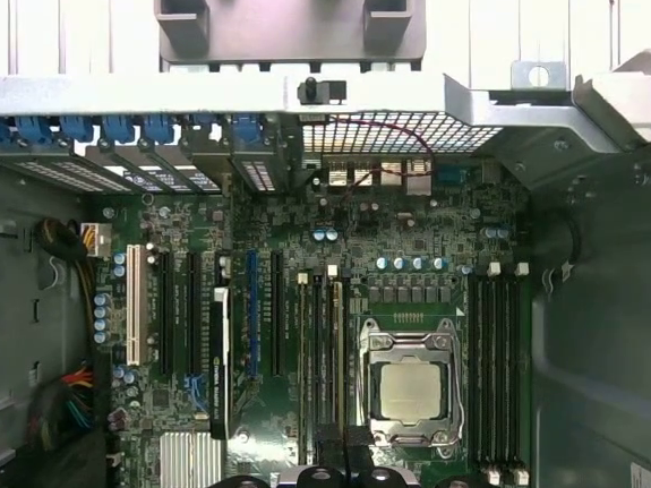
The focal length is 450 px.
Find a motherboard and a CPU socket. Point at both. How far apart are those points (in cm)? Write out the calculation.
Motherboard: pixel (273, 327), depth ≈ 32.1 cm
CPU socket: pixel (411, 368), depth ≈ 32.2 cm
Difference across the image ≈ 10.3 cm
Depth difference = 32.2 − 32.1 = 0.1 cm
Total distance = √(difference across the image² + depth difference²) = √(10.3² + 0.1²) = 10.3 cm
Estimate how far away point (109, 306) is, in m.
0.327
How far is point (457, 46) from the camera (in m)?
0.352
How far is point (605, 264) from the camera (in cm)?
24.9
